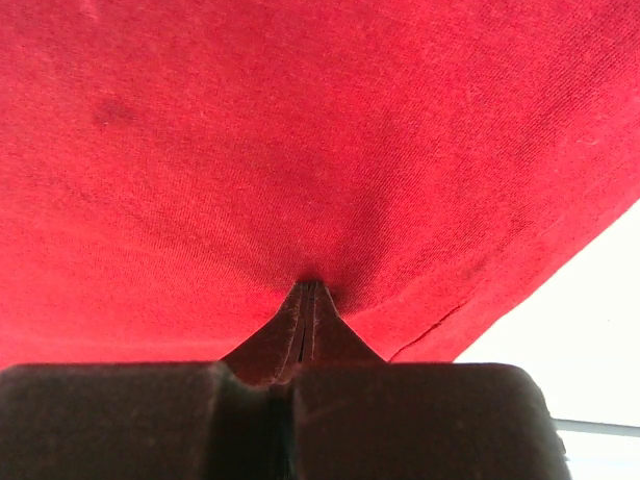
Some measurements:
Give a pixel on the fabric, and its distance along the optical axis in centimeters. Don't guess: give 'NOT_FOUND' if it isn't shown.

(304, 122), 10 cm

